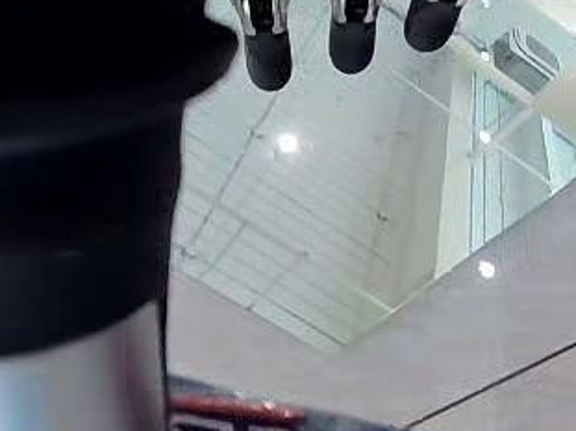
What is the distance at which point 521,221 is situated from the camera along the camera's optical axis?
63.4 cm

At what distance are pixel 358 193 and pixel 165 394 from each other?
0.59m

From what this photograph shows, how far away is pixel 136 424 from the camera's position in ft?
0.23

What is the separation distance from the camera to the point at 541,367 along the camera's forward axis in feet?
2.57

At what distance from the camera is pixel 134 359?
0.07 m

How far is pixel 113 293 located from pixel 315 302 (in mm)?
758

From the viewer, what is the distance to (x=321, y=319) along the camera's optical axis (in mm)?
830

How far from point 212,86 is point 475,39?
1.633 feet

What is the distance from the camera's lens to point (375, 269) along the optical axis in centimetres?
73.8

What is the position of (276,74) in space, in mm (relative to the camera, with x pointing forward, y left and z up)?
(186, 4, 47)

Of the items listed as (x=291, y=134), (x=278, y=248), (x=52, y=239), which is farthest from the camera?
(x=278, y=248)

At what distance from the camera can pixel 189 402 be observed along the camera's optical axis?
13.9cm

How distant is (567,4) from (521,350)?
0.48m

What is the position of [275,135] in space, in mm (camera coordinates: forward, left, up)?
(637, 15, 92)

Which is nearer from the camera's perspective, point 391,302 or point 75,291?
point 75,291

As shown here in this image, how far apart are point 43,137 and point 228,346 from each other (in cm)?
92.5

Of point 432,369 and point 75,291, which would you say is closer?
point 75,291

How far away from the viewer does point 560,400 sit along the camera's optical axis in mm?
818

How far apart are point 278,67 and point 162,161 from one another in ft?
0.41

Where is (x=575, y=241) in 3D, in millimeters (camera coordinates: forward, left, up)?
(633, -325, -29)

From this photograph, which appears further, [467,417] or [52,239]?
[467,417]

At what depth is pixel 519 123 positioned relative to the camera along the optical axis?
1.804 feet

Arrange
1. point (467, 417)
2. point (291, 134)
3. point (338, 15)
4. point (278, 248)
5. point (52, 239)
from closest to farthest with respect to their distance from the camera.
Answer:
point (52, 239)
point (338, 15)
point (291, 134)
point (278, 248)
point (467, 417)
